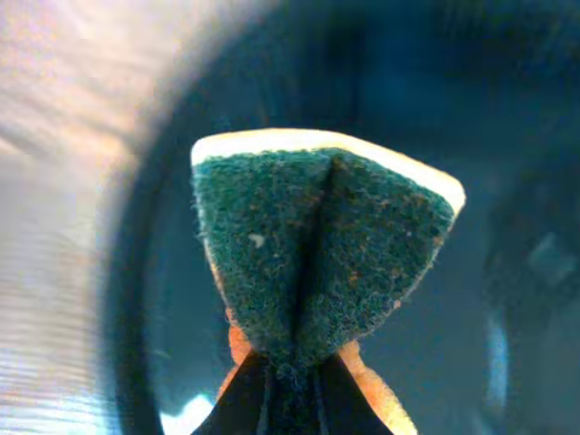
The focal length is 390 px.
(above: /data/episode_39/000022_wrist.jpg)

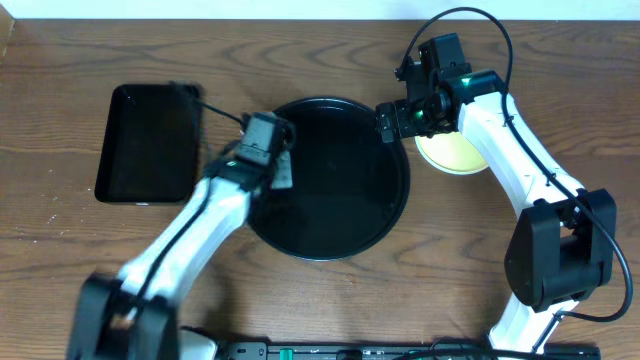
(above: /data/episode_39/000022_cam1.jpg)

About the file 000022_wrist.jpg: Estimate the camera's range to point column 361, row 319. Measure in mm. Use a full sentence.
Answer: The z-distance from the camera to point column 361, row 319 is 77 millimeters.
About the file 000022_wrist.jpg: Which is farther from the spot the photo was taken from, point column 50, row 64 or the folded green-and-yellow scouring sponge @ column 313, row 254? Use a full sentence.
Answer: Between point column 50, row 64 and the folded green-and-yellow scouring sponge @ column 313, row 254, the greater distance from the camera belongs to point column 50, row 64.
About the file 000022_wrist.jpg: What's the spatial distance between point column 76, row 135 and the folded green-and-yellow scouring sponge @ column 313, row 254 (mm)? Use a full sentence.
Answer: The Euclidean distance from point column 76, row 135 to the folded green-and-yellow scouring sponge @ column 313, row 254 measures 161 millimeters.
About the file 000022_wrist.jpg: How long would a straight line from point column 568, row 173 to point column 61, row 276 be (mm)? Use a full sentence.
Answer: Measured point to point, point column 568, row 173 and point column 61, row 276 are 250 millimeters apart.
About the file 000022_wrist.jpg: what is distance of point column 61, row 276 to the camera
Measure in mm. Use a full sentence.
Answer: The camera sees point column 61, row 276 at a depth of 183 millimeters.
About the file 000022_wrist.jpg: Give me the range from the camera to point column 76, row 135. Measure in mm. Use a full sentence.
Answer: Measured from the camera, point column 76, row 135 is 189 millimeters away.
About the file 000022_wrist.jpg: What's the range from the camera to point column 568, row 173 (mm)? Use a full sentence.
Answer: The range from the camera to point column 568, row 173 is 192 millimeters.
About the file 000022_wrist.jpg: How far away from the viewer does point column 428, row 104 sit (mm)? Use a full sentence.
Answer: The estimated depth of point column 428, row 104 from the camera is 193 millimeters.
